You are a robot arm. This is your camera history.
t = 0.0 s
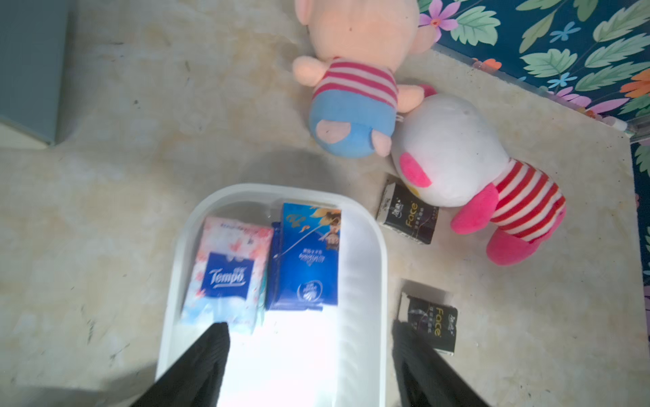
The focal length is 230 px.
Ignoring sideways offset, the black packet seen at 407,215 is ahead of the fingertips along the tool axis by sixteen centimetres.
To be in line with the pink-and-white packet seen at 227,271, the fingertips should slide six centimetres left.
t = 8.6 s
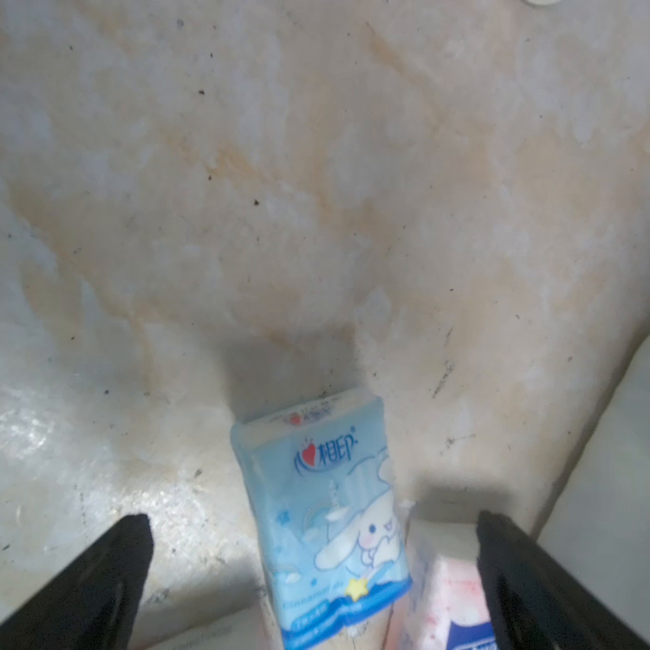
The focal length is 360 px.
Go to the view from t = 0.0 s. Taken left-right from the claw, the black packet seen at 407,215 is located ten centimetres right.
